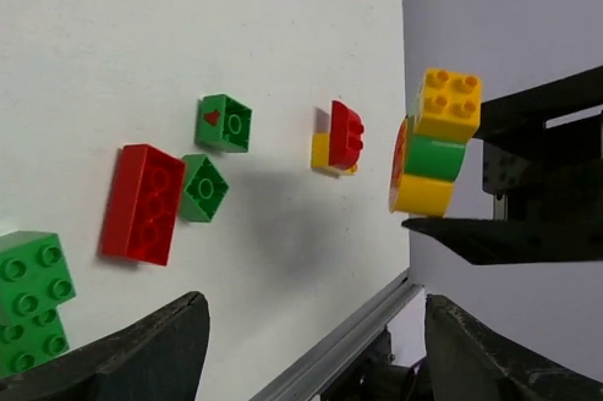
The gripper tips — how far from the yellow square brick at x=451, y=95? 0.163 m
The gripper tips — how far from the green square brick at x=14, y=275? 0.135 m
